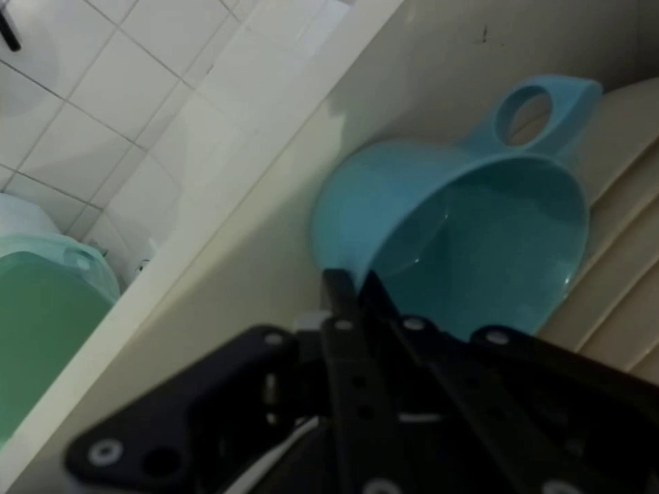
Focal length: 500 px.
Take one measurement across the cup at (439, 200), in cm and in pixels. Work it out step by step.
Physical span ~ 9.6 cm
Opposite edges: (322, 188), (587, 215)
Span in the image = sqrt((587 - 322)**2 + (215 - 188)**2) = 266 px
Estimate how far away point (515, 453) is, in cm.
7.6
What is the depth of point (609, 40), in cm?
24.9
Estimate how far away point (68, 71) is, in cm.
62.0
